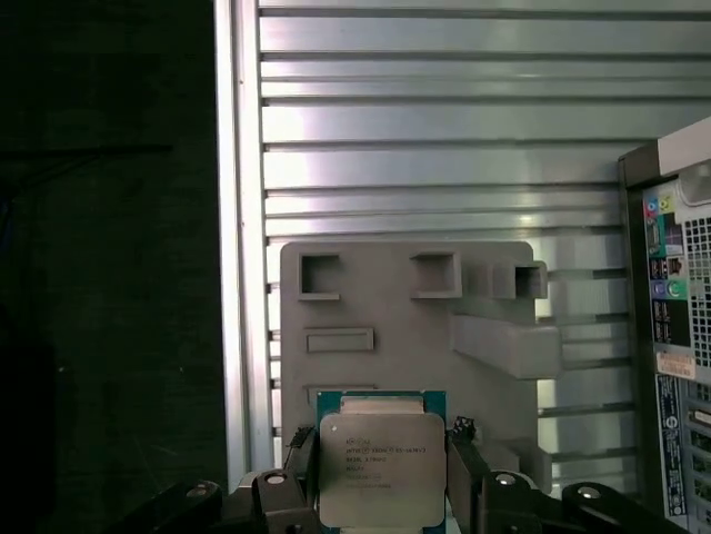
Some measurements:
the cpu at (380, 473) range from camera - 15 cm.
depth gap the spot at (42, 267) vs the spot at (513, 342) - 90 cm.
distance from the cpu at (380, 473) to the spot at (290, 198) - 27 cm.
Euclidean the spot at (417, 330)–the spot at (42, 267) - 116 cm.
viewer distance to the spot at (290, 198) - 37 cm.
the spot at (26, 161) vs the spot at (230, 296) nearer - The spot at (230, 296).
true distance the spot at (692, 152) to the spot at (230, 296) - 36 cm.
